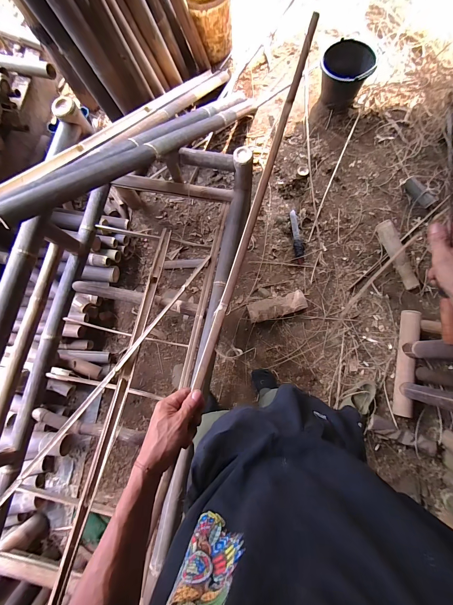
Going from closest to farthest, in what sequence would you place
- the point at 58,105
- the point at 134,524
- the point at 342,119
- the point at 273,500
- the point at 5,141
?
the point at 273,500
the point at 134,524
the point at 58,105
the point at 5,141
the point at 342,119

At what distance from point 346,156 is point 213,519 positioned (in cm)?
168.6

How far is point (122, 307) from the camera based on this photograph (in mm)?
1395

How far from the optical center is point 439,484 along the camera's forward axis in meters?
1.15

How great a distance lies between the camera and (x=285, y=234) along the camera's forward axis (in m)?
1.41

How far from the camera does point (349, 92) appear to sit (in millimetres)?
1409

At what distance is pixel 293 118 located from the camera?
1527mm

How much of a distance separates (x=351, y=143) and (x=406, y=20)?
652 mm

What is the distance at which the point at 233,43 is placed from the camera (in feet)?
5.22

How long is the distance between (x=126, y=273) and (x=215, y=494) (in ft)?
4.19

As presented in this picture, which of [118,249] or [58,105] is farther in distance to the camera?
[118,249]

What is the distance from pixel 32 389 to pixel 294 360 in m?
1.10

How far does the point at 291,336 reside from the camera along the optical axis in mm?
1318

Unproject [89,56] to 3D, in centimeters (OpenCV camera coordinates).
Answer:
(-55.0, -98.5, 107.2)

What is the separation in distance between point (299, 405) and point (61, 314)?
1005 millimetres

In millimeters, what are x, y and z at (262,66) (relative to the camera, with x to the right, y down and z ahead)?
(213, -1401, 1589)

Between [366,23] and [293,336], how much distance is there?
181.0cm

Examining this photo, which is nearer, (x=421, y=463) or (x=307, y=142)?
(x=421, y=463)

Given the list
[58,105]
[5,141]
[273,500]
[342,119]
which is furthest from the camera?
[342,119]

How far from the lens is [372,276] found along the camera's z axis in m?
1.36

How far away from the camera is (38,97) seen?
146.6cm

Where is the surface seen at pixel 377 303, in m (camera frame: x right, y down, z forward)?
(0.754, 0.005, 1.331)

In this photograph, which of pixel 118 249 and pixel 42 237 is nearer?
pixel 42 237
